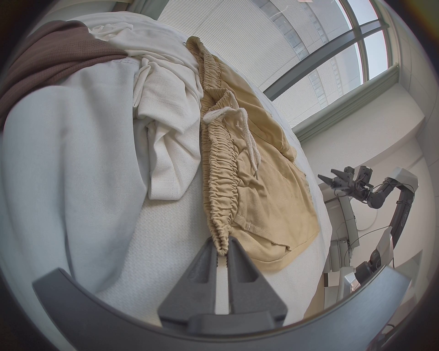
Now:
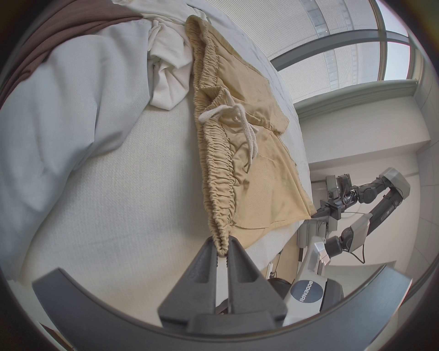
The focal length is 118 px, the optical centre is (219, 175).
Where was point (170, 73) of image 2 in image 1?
[172, 140]
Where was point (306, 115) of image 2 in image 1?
[305, 138]
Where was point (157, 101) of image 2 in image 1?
[159, 193]
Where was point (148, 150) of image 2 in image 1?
[161, 277]
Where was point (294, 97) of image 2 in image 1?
[290, 124]
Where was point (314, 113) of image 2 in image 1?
[311, 134]
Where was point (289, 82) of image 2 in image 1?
[283, 109]
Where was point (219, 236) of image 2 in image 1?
on the gripper
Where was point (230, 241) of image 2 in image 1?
on the gripper
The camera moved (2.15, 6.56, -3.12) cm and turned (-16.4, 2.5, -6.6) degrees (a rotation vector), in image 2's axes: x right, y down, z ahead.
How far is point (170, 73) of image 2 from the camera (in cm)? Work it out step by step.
Same point in image 1: (172, 140)
Lens distortion: too large to triangulate
Depth by eye ≈ 10.8 cm
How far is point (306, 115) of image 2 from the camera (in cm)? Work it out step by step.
Same point in image 1: (305, 138)
Lens distortion: too large to triangulate
Depth by eye ≈ 153.4 cm
